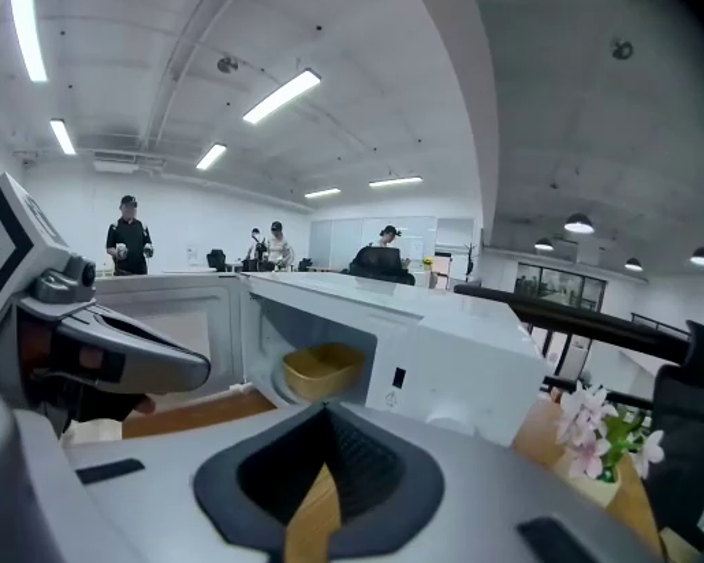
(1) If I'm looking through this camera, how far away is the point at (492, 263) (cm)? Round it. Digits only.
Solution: 512
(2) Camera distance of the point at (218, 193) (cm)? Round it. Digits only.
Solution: 430
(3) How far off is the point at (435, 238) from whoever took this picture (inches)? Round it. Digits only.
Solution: 186
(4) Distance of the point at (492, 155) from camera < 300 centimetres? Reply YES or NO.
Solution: YES
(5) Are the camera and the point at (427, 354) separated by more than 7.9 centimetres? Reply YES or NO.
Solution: YES
